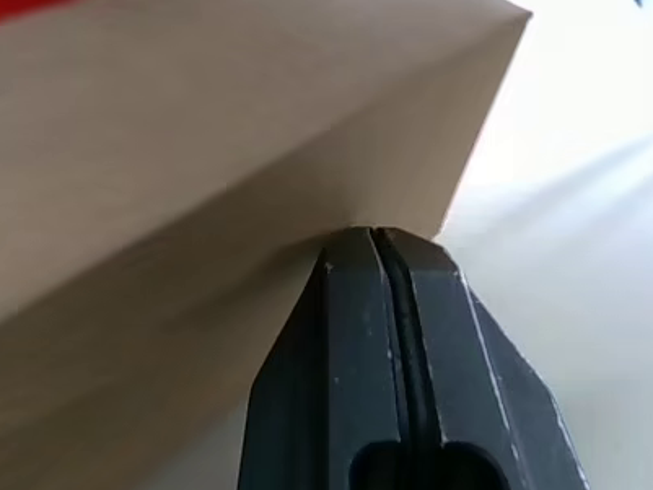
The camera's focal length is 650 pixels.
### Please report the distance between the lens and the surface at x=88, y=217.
The depth is 6.5 cm.

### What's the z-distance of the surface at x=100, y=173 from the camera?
I'd say 6.7 cm.

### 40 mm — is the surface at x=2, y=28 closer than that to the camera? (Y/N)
N

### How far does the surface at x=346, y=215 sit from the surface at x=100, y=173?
Best guess: 3.9 cm.

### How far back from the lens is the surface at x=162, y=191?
Maybe 6.7 cm.

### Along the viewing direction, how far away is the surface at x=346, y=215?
Looks like 9.6 cm.

